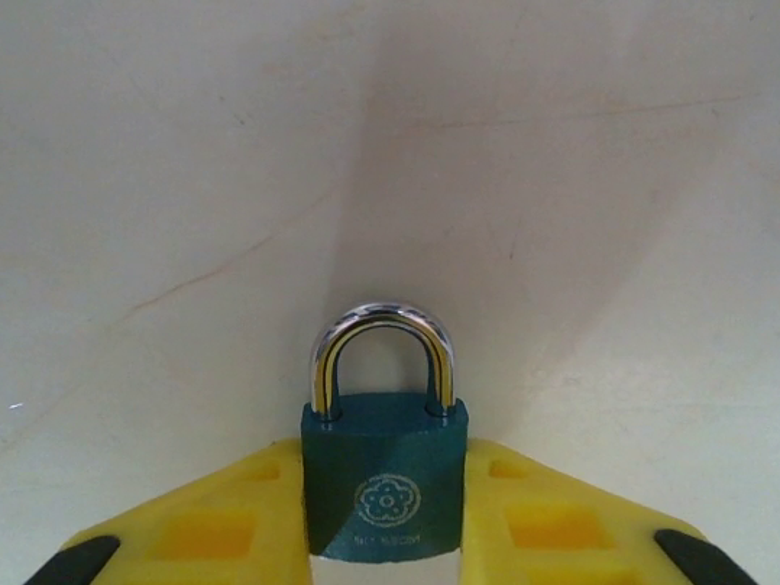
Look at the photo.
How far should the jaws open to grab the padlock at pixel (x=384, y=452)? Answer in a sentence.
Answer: It's about 2.4 cm across.
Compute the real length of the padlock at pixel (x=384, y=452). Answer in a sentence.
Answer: It comes to about 3.7 cm.
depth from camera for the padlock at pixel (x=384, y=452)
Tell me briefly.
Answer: Depth: 7.9 cm.
